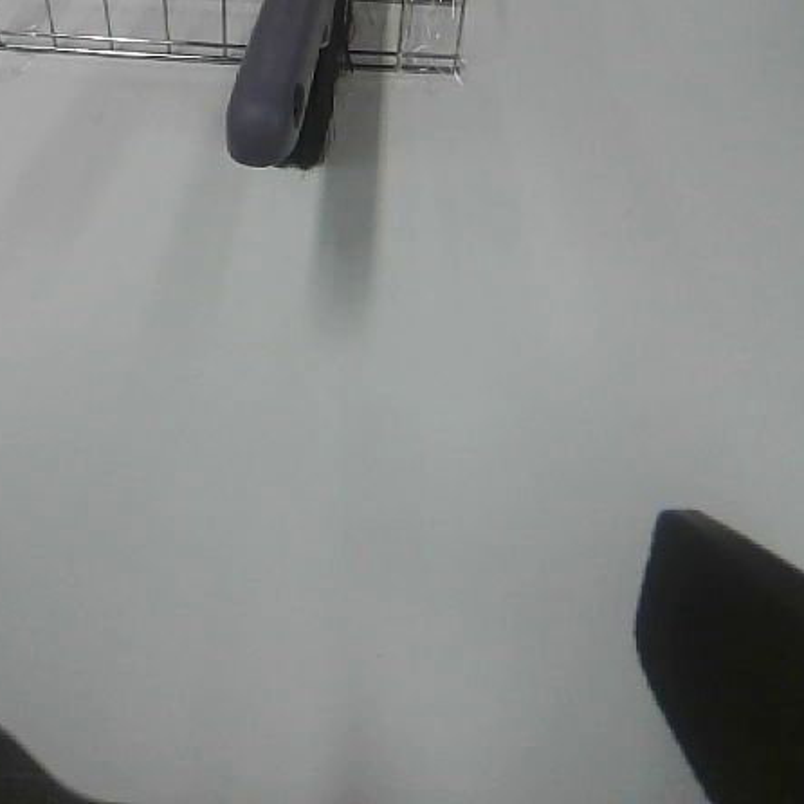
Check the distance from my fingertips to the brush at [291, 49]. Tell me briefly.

About 0.274 m.

